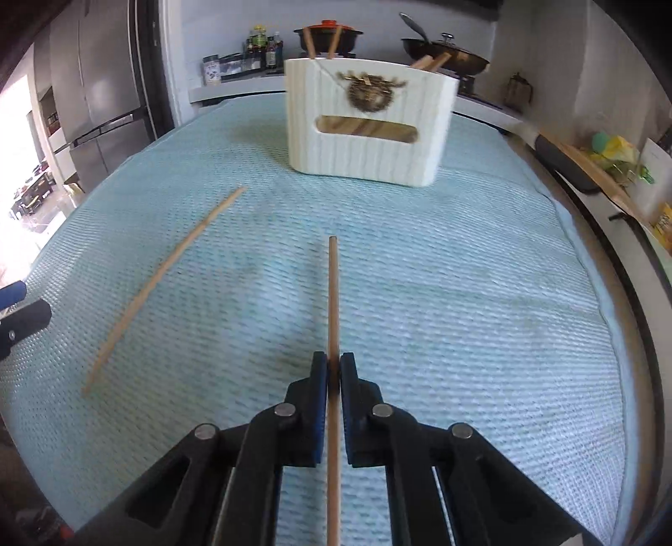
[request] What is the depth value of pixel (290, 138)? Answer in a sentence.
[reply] The camera sees pixel (290, 138) at a depth of 23.0 cm.
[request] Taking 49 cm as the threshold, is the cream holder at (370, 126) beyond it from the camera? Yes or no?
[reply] no
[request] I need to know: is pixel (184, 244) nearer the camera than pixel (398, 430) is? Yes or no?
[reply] no
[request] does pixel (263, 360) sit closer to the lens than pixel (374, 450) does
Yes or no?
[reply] no
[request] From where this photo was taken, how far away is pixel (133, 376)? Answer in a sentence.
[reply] Pixel (133, 376) lies at roughly 11.8 cm from the camera.
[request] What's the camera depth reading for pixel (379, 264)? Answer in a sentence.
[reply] Seen from the camera, pixel (379, 264) lies at a depth of 18.0 cm.
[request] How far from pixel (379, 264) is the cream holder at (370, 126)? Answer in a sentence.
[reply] Measured in 3D, the distance from the cream holder at (370, 126) to pixel (379, 264) is 13.2 cm.
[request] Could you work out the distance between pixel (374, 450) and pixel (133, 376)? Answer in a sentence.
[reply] The real-world distance between pixel (374, 450) and pixel (133, 376) is approximately 14.5 cm.
